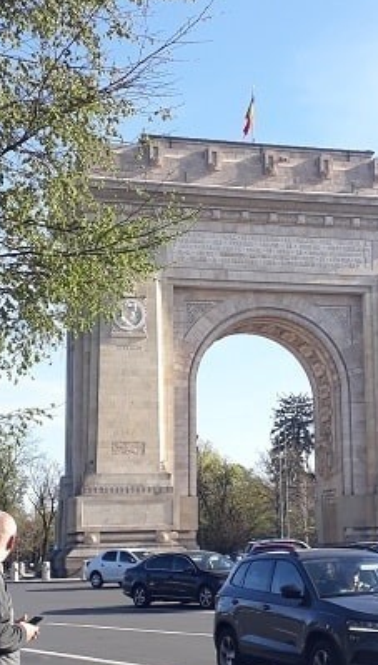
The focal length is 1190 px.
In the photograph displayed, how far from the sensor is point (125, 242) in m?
7.92

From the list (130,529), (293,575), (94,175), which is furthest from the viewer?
(130,529)

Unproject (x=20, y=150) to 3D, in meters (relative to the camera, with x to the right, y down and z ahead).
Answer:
(-1.08, -1.16, 7.73)

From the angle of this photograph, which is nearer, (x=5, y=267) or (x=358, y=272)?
(x=5, y=267)

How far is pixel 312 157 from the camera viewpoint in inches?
1999

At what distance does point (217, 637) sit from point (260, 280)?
3516 centimetres

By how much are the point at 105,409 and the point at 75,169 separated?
3804cm

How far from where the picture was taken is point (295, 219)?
4946 cm

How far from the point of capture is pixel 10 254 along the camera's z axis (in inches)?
302

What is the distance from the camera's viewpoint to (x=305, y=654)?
12125 millimetres

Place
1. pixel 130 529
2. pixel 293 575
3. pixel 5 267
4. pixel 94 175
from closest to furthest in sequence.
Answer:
1. pixel 5 267
2. pixel 94 175
3. pixel 293 575
4. pixel 130 529

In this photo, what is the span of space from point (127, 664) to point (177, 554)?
1538 cm

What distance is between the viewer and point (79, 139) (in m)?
7.79

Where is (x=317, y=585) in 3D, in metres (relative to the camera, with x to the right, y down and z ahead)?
(1.37, 2.70, 12.62)

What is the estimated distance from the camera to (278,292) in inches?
1942

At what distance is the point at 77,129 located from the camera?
7.72 metres

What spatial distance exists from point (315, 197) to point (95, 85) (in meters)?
41.5

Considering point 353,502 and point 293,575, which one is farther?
point 353,502

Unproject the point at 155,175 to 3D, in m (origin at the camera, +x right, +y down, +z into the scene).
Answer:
(-1.30, -6.16, 47.12)

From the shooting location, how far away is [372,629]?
11340 mm

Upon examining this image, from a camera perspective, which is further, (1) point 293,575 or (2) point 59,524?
(2) point 59,524

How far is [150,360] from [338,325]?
8519 mm

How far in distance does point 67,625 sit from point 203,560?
7.68 meters
